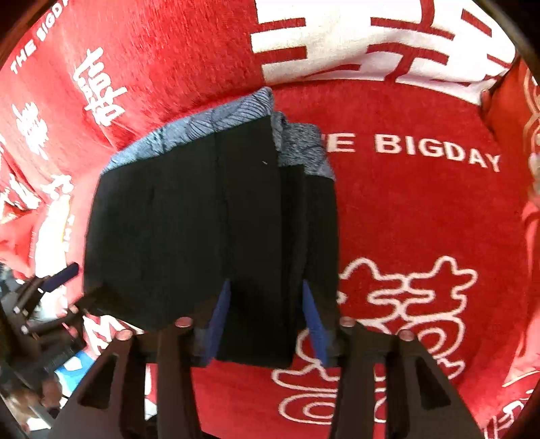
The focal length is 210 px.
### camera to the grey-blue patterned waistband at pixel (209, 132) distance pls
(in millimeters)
Roughly 141 mm

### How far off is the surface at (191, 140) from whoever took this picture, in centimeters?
Roughly 14.9 cm

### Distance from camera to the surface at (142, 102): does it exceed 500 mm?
Nope

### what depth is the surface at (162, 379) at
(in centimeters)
Roughly 4.6 cm

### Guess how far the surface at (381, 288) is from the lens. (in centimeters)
Roughly 14.4 cm

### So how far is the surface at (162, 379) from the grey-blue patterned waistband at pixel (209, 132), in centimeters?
Roughly 15.3 cm

